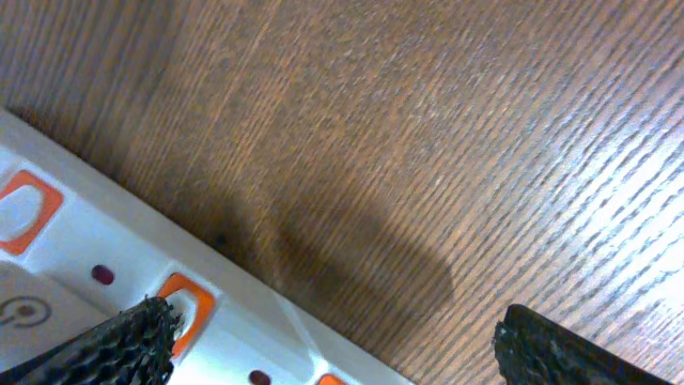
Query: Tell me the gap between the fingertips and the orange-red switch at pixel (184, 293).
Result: 0.046 meters
